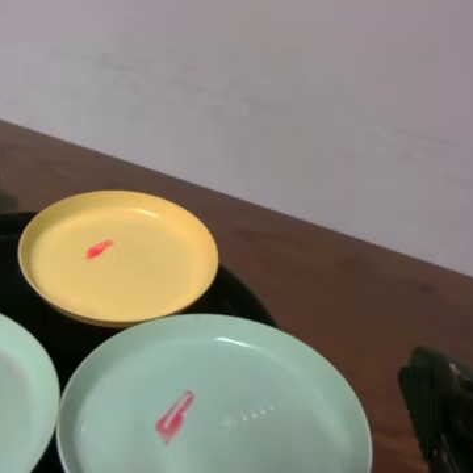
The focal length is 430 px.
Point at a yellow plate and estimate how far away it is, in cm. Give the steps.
Location: (117, 254)
Edges: (19, 258), (217, 258)
Size in the image = 217 - 19 = 198 px
Actual size ≈ 18.1 cm
Distance from the camera = focal length * actual size / size in the image = 430 * 18.1 / 198 = 39.3 cm
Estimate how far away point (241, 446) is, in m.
0.269
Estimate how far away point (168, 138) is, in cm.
63.5
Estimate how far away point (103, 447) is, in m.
0.252
